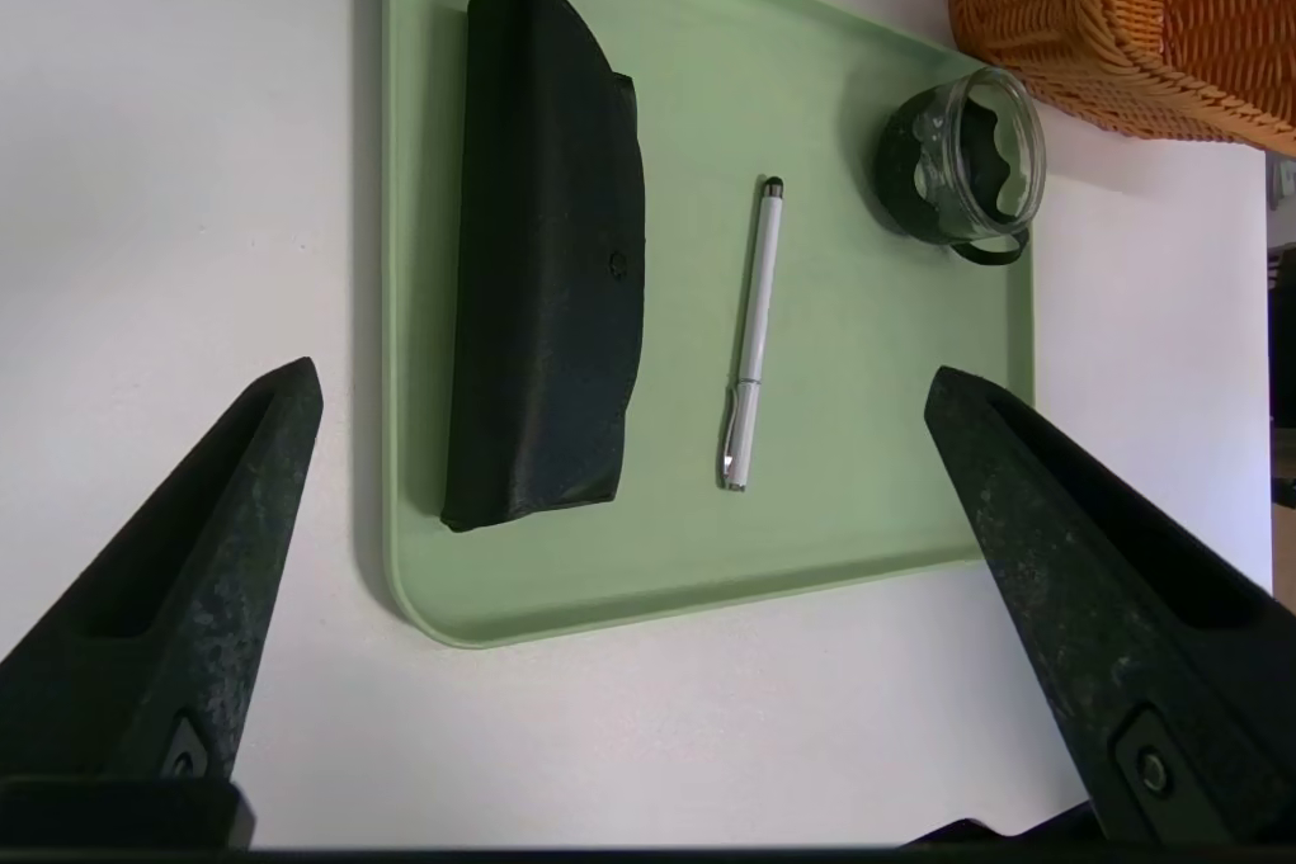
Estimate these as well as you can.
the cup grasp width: 8 cm
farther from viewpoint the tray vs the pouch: the tray
